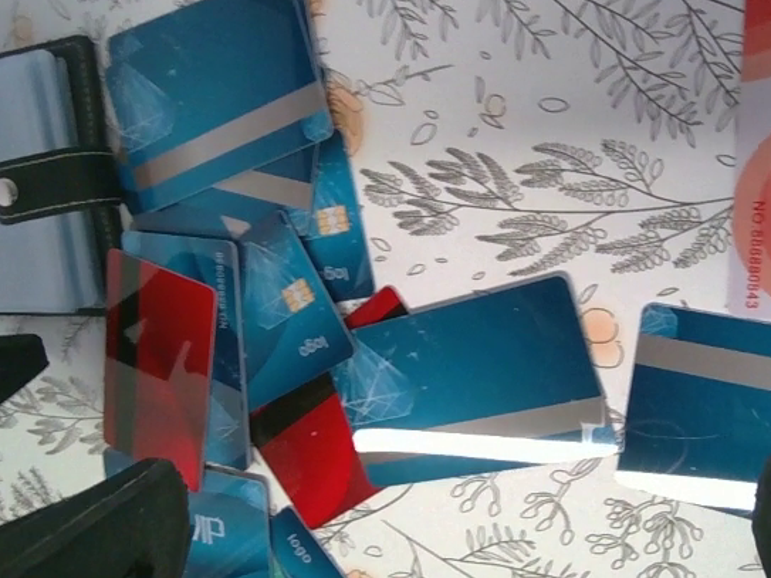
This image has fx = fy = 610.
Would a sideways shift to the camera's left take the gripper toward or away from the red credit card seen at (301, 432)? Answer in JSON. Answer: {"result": "toward"}
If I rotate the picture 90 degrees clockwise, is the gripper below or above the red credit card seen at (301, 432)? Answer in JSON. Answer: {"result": "below"}
